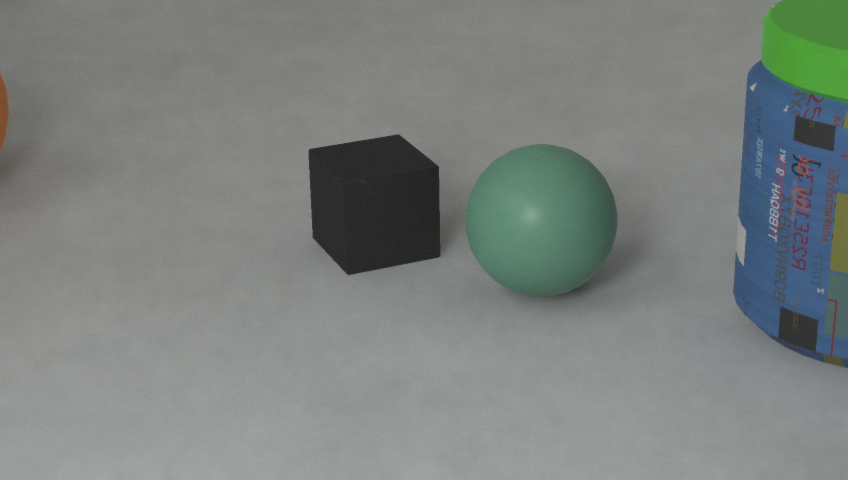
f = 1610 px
* **the ball @ (541, 220) depth value:** 0.497 meters.
* **sensor-to-block @ (375, 203) distance:** 0.538 meters.
* **Euclidean distance the block @ (375, 203) to the ball @ (541, 220):** 0.066 meters.
* **Euclidean distance the spot at (497, 250) to the spot at (409, 166):** 0.054 meters.
